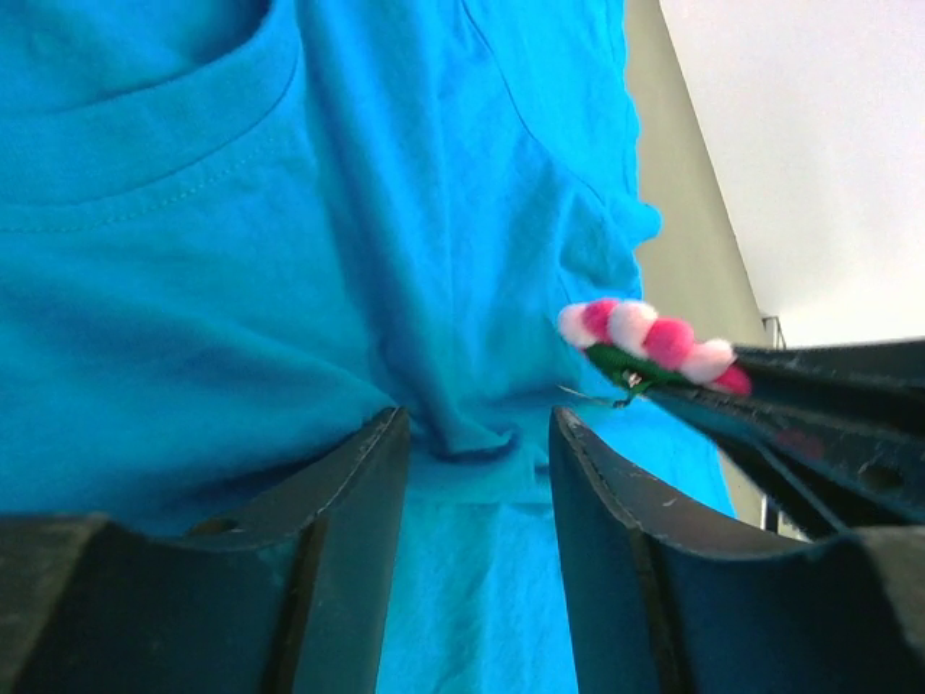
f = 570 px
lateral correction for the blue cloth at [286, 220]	Left.
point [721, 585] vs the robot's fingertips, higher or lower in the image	Lower.
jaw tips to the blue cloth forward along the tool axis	1.0 inches.
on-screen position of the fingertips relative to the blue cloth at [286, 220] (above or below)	Below.
